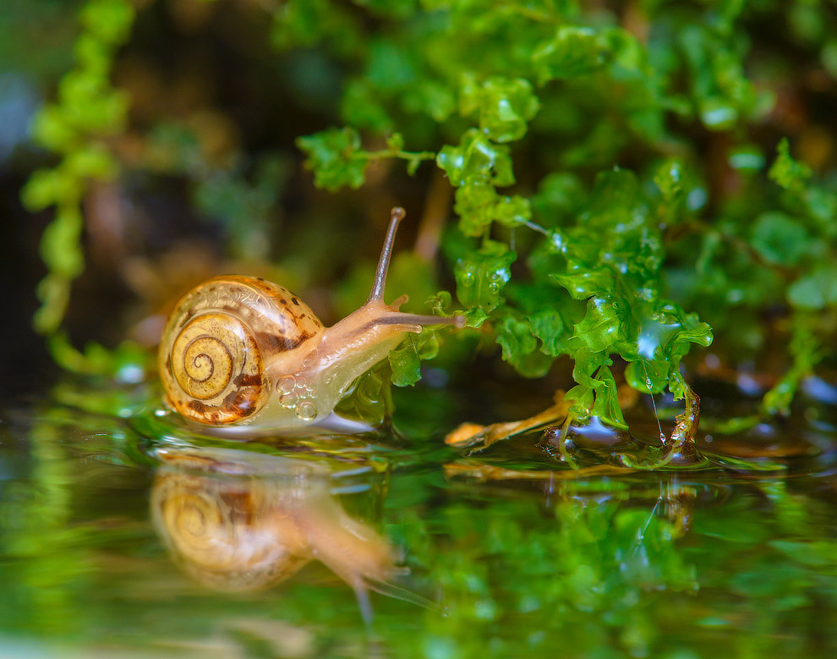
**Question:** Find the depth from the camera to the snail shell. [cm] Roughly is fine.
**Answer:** 8

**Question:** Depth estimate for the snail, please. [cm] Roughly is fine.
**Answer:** 8

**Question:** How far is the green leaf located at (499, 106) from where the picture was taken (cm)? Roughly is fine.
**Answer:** 8

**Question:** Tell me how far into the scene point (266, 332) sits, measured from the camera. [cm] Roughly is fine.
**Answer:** 8

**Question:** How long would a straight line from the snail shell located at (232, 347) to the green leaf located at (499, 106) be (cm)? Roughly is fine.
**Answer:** 3

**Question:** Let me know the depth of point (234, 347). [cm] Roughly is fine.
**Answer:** 8

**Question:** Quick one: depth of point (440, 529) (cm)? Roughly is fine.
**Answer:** 6

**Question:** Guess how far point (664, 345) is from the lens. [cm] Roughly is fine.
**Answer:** 7

